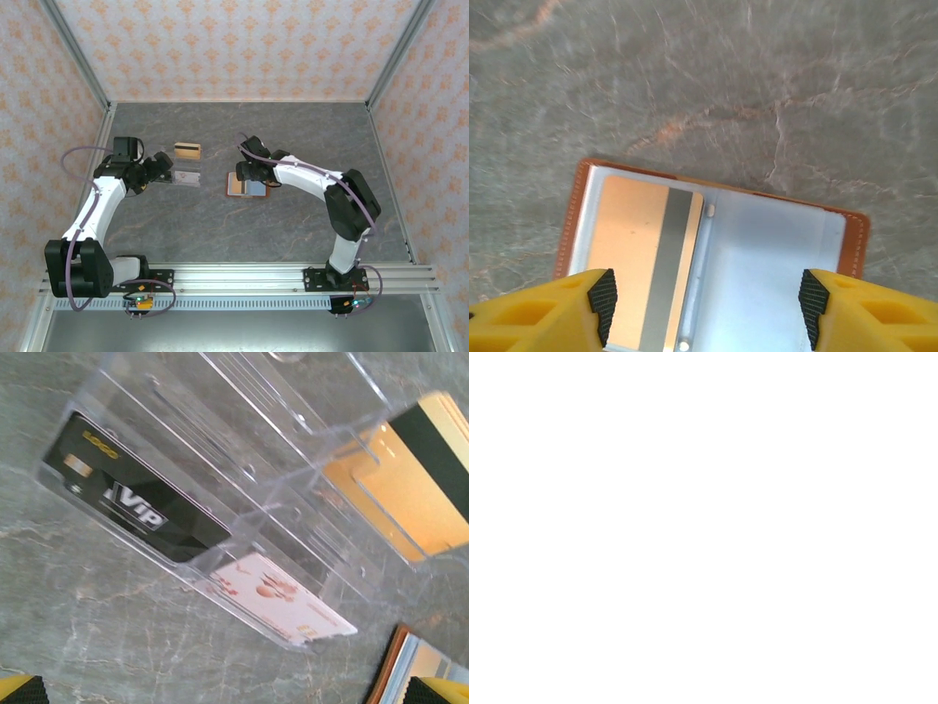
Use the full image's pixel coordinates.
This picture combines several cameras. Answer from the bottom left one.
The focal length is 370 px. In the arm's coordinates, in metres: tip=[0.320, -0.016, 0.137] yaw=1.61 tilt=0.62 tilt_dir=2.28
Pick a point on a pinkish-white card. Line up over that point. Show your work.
Pinkish-white card: at (285, 599)
Where the gripper would land: (117, 604)
Error right in the image ≈ 0.087 m
Error up in the image ≈ 0.001 m
Image right, in the arm's axes = (cos(yaw), sin(yaw)) = (cos(1.61), sin(1.61)) = (-0.039, 0.999)
Image up, in the arm's axes = (-sin(yaw), cos(yaw)) = (-0.999, -0.039)
Move = error right * image right + error up * image up = 0.087 * (-0.039, 0.999) + 0.001 * (-0.999, -0.039) = (-0.004, 0.087) m
Target = tip + move = (0.320, -0.016) + (-0.004, 0.087) = (0.316, 0.071) m
Length of the move = sqrt((-0.004)^2 + 0.087^2) = 0.087 m
Lined up to begin with (within 0.02 m)? 0.087 >= 0.02, so no
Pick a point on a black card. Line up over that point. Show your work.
Black card: at (136, 502)
Where the gripper would land: (117, 604)
Error right in the image ≈ 0.005 m
Error up in the image ≈ 0.056 m
Image right, in the arm's axes = (cos(yaw), sin(yaw)) = (cos(1.61), sin(1.61)) = (-0.039, 0.999)
Image up, in the arm's axes = (-sin(yaw), cos(yaw)) = (-0.999, -0.039)
Move = error right * image right + error up * image up = 0.005 * (-0.039, 0.999) + 0.056 * (-0.999, -0.039) = (-0.056, 0.003) m
Target = tip + move = (0.320, -0.016) + (-0.056, 0.003) = (0.264, -0.013) m
Length of the move = sqrt((-0.056)^2 + 0.003^2) = 0.056 m
Lined up to begin with (within 0.02 m)? 0.056 >= 0.02, so no
